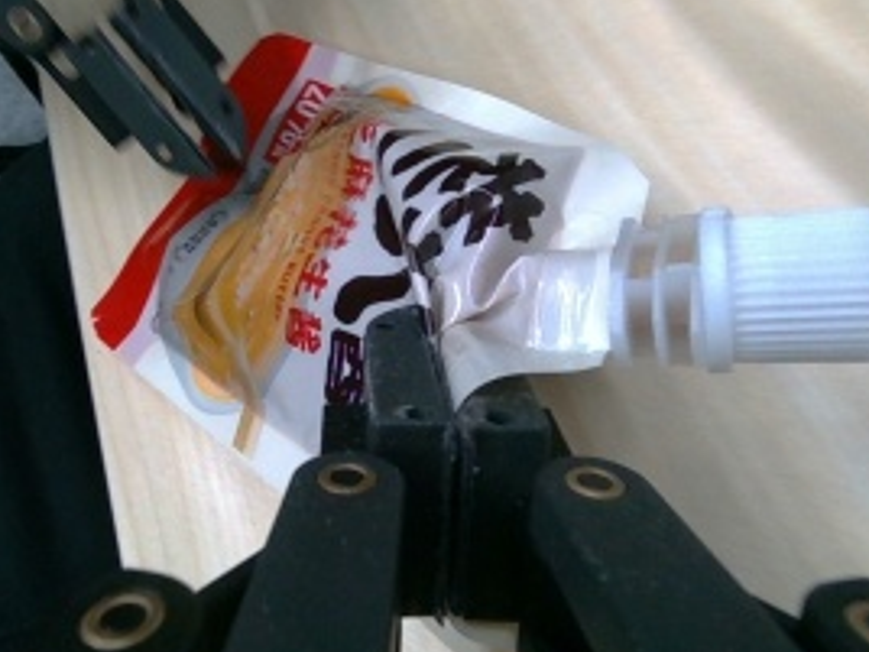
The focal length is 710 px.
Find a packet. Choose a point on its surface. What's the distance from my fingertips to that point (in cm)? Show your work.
Where the fingertips would meet: pixel (414, 352), depth ≈ 11.2 cm
Packet: pixel (413, 196), depth ≈ 11.2 cm
Forward = object depth - fingertip depth = 11.2 - 11.2 = 0.0 cm
Right of the fingertips ≈ 0.0 cm
Down from the fingertips ≈ -2.5 cm
Total distance = √(forward² + right² + down²) = √(0.0² + 0.0² + (-2.5)²) = 2.5 cm
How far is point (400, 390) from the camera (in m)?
0.082
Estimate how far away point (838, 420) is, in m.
0.116
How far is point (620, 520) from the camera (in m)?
0.064
